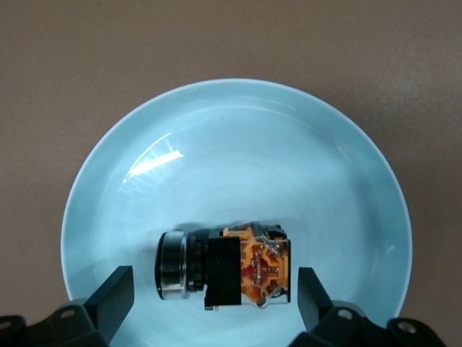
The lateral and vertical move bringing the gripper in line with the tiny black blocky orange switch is 7 mm to the right and 18 mm up.
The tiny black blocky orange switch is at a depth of 138 mm.
